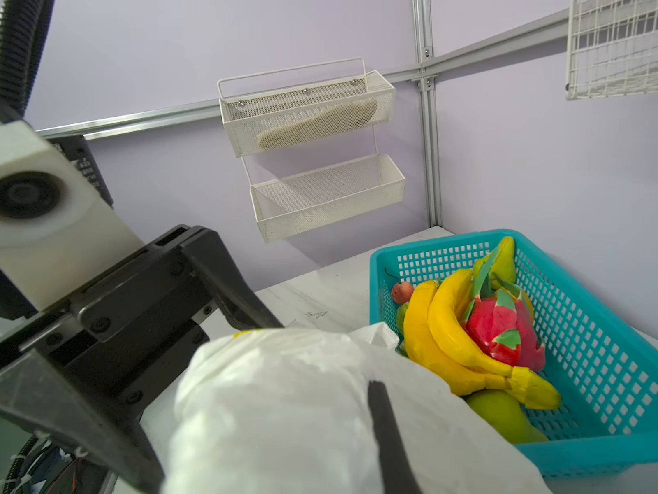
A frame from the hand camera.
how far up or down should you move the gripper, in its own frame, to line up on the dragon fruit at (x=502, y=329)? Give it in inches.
down 5.6
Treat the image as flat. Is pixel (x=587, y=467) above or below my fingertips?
Below.
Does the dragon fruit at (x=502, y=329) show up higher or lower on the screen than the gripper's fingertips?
Higher.
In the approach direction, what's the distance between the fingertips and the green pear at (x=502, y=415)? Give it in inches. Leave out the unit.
3.9
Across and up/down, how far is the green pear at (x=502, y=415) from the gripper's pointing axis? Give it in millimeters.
right 134, down 168
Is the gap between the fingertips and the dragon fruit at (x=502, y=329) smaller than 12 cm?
No.
